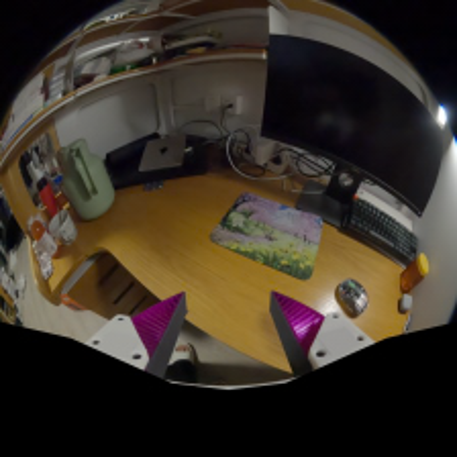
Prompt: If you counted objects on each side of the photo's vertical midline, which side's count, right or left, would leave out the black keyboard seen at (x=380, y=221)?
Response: Left

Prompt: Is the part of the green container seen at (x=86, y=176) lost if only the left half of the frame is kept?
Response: No

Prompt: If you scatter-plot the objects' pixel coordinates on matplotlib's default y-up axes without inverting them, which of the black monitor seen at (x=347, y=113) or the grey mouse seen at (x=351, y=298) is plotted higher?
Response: The grey mouse

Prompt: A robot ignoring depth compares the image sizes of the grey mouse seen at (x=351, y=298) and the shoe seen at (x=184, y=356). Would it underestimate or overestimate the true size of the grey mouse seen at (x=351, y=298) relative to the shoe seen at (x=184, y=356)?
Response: Overestimate

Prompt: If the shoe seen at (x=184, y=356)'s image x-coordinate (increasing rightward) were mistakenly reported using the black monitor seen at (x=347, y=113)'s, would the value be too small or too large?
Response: Too large

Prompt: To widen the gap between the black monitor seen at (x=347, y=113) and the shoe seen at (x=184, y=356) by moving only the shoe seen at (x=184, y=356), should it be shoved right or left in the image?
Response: Left

